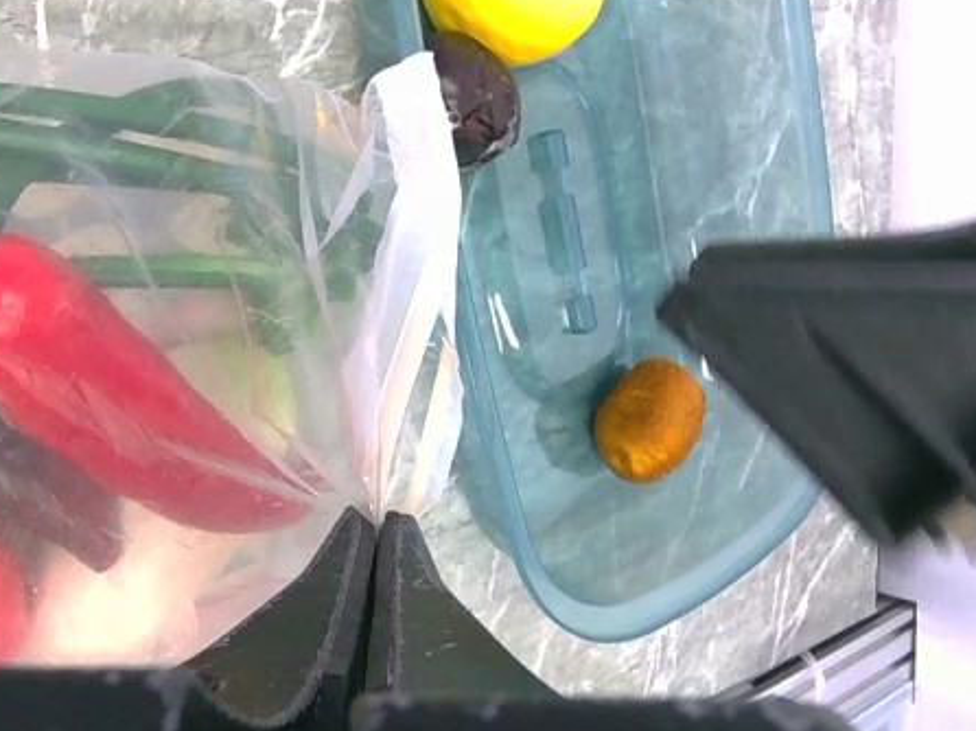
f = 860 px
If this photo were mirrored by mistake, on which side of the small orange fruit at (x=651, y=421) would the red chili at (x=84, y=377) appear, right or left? right
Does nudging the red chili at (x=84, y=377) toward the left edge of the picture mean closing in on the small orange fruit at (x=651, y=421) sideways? no
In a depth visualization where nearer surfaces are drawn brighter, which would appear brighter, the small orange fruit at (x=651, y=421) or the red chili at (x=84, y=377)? the red chili
